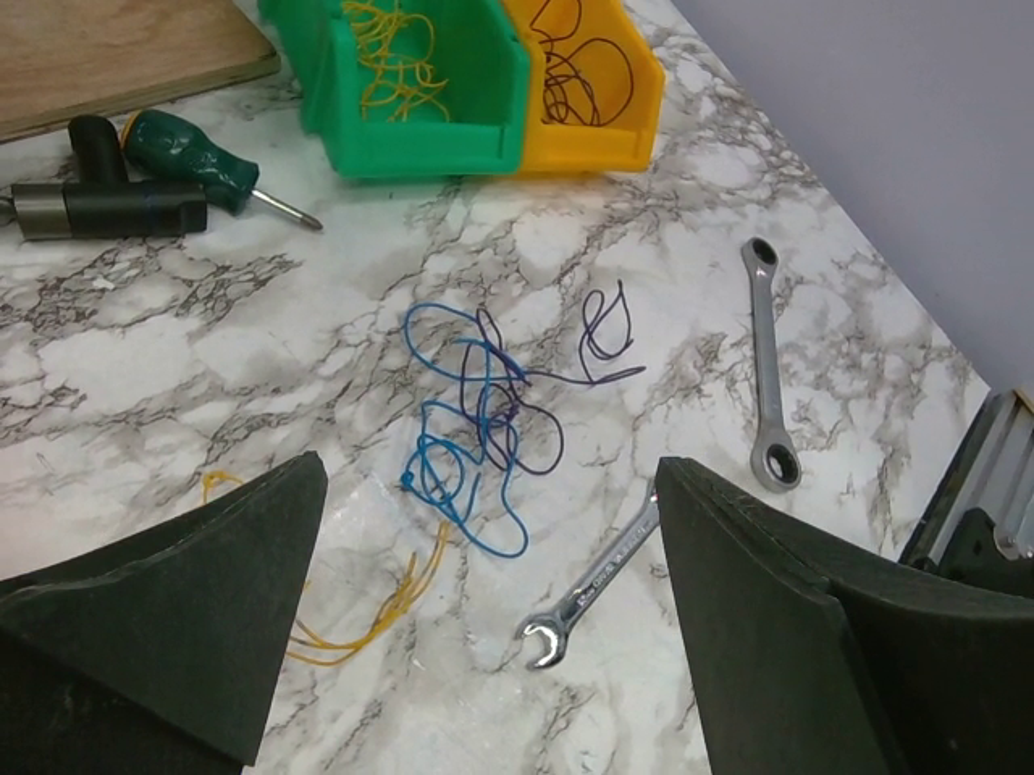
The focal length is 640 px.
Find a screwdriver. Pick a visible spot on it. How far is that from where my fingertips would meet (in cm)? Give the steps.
Where the fingertips would meet: pixel (494, 475), depth ≈ 14.9 cm
Screwdriver: pixel (163, 144), depth ≈ 29.8 cm
Forward = object depth - fingertip depth = 29.8 - 14.9 = 14.9 cm
Right of the fingertips ≈ -16.4 cm
Down from the fingertips ≈ -13.8 cm
Distance = √(forward² + right² + down²) = √(14.9² + (-16.4)² + (-13.8)²) = 26.1 cm
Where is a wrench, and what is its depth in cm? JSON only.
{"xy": [773, 459], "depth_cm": 44.3}
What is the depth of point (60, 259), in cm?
28.4
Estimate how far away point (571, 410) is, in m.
0.379
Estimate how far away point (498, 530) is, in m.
0.325
